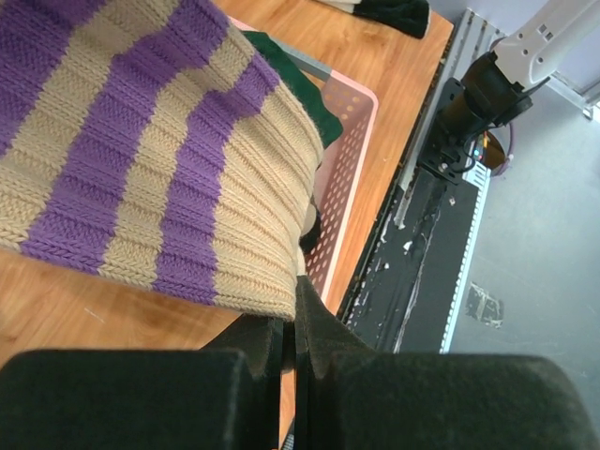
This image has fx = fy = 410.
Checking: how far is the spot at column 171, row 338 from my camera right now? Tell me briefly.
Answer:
The spot at column 171, row 338 appears at a camera distance of 0.379 meters.
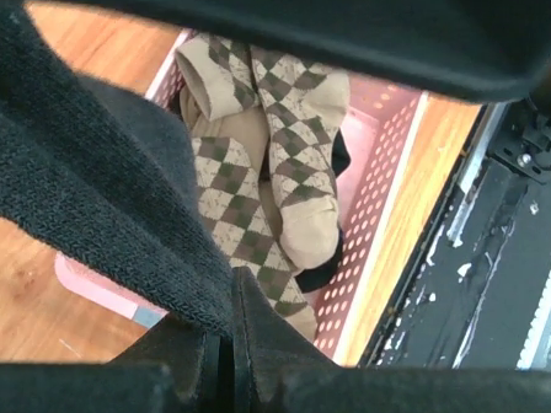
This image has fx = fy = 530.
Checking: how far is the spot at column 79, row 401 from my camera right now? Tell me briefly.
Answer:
The spot at column 79, row 401 appears at a camera distance of 0.032 meters.
